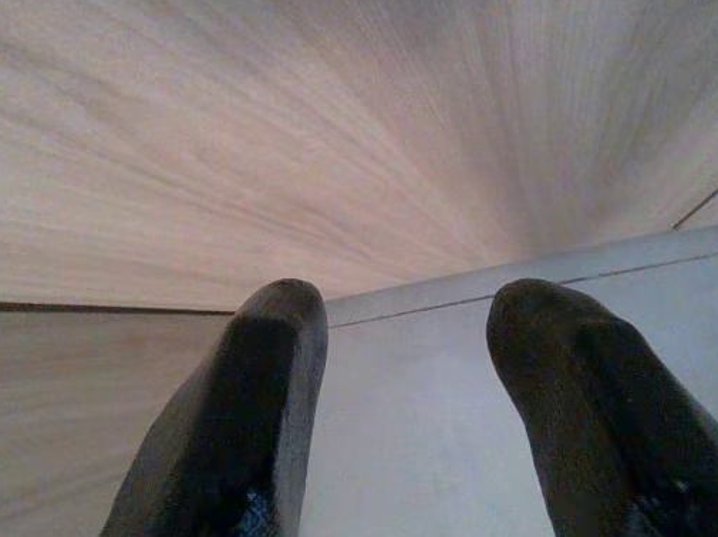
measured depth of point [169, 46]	0.13 m.
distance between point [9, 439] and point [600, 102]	0.44 m.
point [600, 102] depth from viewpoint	0.21 m.
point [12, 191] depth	0.20 m.
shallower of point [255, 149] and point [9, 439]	Point [255, 149].
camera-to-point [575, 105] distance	0.21 m.
